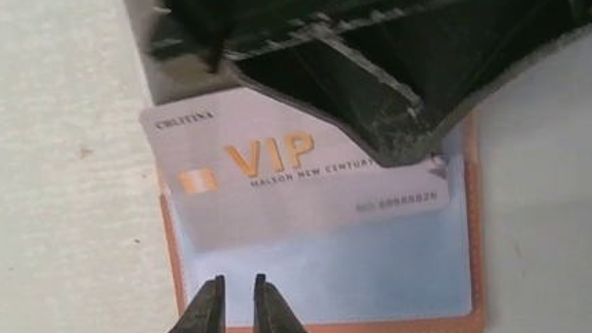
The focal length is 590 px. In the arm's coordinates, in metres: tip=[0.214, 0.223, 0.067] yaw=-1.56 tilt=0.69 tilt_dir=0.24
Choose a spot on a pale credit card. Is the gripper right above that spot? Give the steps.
Pale credit card: pixel (269, 178)
Going straight down, the gripper lands at: (268, 239)
Error right in the picture ≈ 0.000 m
Error up in the picture ≈ 0.022 m
Picture right, in the arm's axes = (cos(yaw), sin(yaw)) = (cos(-1.56), sin(-1.56)) = (0.011, -1.000)
Picture up, in the arm's axes = (-sin(yaw), cos(yaw)) = (1.000, 0.011)
Move = error right × picture right + error up × picture up = 0.000 × (0.011, -1.000) + 0.022 × (1.000, 0.011) = (0.022, 0.000) m
Target = tip + move = (0.214, 0.223) + (0.022, 0.000) = (0.236, 0.223) m
Distance to move = √(0.022² + 0.000²) = 0.022 m
Lined up (within 0.02 m)? 0.022 ≥ 0.02, so no
